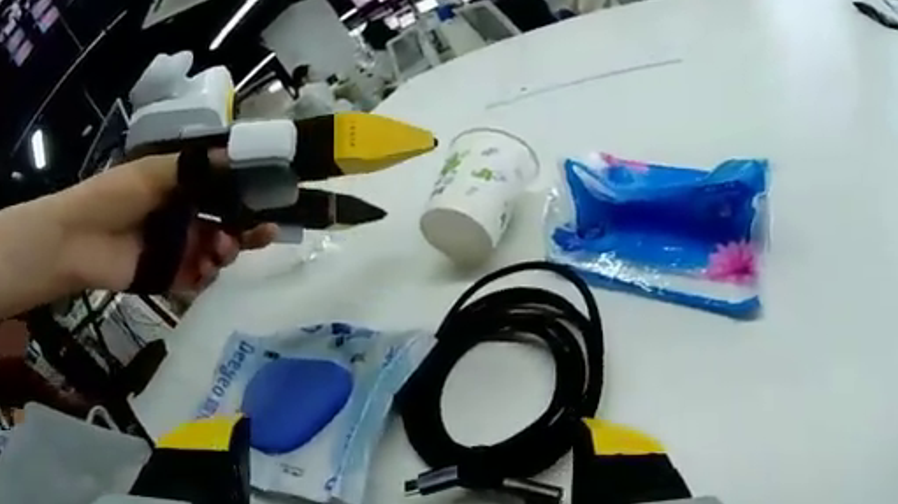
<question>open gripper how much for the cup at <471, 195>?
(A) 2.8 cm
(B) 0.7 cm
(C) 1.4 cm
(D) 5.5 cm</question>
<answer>(D)</answer>
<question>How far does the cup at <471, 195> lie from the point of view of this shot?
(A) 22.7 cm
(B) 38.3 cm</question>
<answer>(A)</answer>
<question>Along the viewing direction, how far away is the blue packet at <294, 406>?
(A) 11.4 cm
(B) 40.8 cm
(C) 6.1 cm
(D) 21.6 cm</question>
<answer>(D)</answer>
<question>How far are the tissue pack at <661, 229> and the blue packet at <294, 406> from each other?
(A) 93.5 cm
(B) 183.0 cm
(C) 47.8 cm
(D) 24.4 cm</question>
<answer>(D)</answer>
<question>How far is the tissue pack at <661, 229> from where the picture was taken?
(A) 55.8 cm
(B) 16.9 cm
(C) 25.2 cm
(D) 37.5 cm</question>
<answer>(B)</answer>
